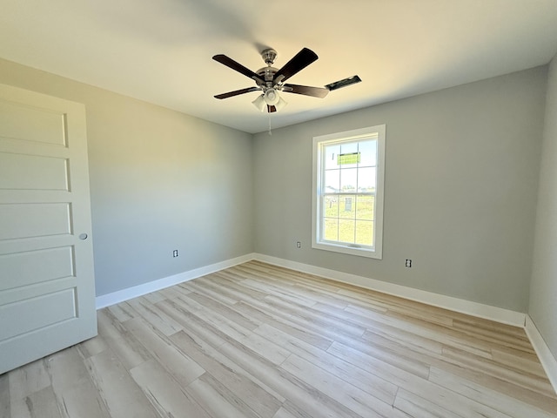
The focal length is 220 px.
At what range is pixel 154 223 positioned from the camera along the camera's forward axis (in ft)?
10.6

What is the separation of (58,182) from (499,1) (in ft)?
11.9

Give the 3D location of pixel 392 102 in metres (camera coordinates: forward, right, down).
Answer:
(2.98, 1.56, -1.46)

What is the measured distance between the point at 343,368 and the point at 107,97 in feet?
12.7

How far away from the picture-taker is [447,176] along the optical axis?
2641mm

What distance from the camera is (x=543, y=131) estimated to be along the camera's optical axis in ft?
7.01

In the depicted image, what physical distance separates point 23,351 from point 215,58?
2.77m

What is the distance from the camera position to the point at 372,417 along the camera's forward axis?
1.36 m

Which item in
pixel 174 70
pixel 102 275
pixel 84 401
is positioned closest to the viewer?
pixel 84 401

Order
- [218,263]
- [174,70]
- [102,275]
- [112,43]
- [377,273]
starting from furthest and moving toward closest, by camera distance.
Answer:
[218,263] → [377,273] → [102,275] → [174,70] → [112,43]

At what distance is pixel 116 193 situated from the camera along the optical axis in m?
2.83

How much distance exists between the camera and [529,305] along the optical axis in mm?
2236

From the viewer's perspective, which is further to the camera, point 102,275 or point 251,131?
point 251,131

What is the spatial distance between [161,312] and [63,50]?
277cm

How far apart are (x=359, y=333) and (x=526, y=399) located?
1.14 meters

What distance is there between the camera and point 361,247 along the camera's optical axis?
3.40 m

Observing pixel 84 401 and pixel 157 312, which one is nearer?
pixel 84 401

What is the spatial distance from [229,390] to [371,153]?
325 centimetres

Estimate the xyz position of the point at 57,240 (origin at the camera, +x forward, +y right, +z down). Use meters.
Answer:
(1.95, -1.98, 0.28)

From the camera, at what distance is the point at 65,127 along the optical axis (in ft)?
6.51

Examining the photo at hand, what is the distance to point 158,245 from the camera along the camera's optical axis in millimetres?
3266

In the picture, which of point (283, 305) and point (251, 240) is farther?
point (251, 240)

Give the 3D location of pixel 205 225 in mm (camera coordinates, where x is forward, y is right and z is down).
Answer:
(3879, -1295, 287)
